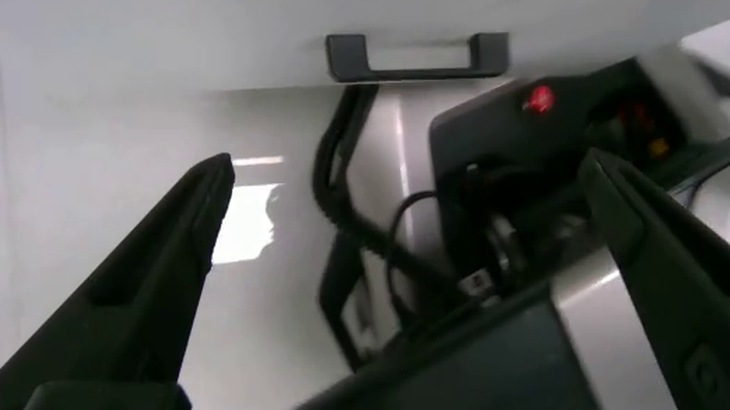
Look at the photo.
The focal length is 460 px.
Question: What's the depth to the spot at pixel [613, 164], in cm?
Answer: about 11 centimeters

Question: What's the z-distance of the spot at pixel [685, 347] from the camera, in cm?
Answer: about 9 centimeters

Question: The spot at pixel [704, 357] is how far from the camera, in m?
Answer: about 0.08 meters

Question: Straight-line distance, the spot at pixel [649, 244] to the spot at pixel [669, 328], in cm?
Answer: about 2 centimeters

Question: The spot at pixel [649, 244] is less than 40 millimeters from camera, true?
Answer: no

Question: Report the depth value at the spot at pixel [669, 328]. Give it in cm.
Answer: about 9 centimeters

